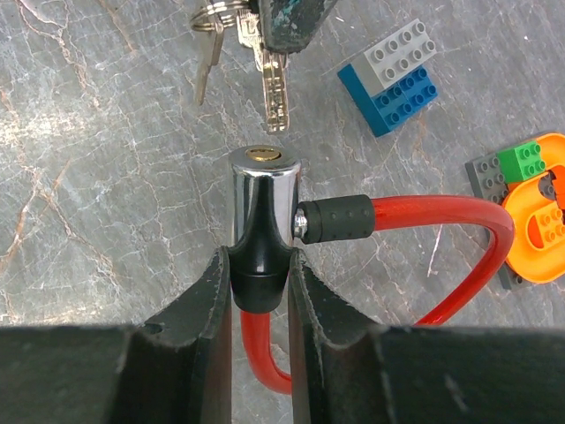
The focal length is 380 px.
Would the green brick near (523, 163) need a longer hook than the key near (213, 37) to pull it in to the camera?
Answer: yes
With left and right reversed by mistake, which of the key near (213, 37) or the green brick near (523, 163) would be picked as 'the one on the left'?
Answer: the green brick
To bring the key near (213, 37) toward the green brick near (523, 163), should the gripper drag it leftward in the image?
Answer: no
